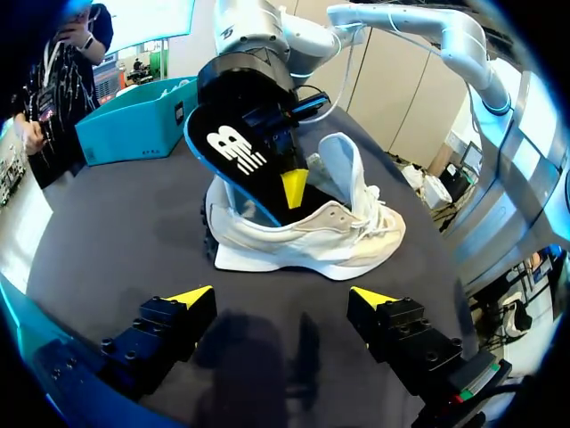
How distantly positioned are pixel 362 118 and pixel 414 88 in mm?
868

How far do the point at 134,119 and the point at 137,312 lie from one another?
1.196 ft

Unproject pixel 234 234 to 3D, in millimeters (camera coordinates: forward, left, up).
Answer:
(176, 47, -16)

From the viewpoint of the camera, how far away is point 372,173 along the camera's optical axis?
1.449ft

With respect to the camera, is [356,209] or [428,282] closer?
[356,209]

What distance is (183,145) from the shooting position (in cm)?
39.5

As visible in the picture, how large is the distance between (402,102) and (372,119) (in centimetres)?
49.8

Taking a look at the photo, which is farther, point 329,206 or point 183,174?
point 183,174

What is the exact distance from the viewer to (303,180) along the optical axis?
0.575 feet

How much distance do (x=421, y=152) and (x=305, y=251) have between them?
305.5 centimetres

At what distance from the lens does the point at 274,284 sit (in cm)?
22.1

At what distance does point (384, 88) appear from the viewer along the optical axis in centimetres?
157.1

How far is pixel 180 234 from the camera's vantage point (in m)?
0.24

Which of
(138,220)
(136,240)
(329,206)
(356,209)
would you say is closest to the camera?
(329,206)

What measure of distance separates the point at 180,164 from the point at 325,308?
37.6 cm

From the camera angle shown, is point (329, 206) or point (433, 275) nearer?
point (329, 206)

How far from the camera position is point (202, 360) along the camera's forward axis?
14.5 cm

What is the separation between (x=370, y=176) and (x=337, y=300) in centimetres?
33.0

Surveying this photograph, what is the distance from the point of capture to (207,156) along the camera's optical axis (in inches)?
4.38

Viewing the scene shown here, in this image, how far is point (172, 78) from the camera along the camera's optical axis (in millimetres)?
452

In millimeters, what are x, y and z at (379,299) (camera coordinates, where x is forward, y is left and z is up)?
(77, -47, -39)

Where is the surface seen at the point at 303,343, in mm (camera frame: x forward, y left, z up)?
(178, -22, -142)

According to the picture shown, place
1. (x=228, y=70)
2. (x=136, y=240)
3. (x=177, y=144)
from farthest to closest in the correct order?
(x=177, y=144), (x=136, y=240), (x=228, y=70)
